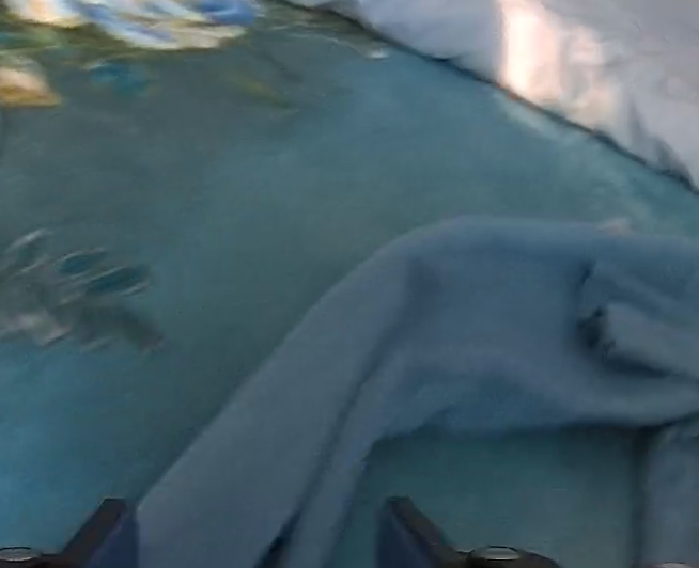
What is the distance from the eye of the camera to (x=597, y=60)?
0.591 meters

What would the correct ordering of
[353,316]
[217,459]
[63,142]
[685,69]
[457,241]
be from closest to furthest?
[217,459] < [353,316] < [457,241] < [63,142] < [685,69]

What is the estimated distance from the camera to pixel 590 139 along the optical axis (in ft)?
1.936

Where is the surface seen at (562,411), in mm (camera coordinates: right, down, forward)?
(80, 46, 288)

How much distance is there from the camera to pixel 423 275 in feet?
0.920

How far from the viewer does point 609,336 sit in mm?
318

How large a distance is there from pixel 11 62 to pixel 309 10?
28.1 centimetres

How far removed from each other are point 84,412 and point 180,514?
0.184ft

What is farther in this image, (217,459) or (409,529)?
(217,459)

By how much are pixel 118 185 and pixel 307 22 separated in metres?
0.309

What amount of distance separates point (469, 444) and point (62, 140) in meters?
0.225

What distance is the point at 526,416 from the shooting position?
282 mm

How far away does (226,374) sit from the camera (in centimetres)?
25.8

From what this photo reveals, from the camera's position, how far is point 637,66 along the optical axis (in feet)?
1.971

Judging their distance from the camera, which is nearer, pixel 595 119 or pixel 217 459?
pixel 217 459

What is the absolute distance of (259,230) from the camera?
1.104 feet

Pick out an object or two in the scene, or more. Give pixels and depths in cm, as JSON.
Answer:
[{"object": "blue garment", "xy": [538, 352], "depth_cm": 30.3}]

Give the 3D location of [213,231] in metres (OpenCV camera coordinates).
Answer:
(-0.055, -0.022, 0.324)
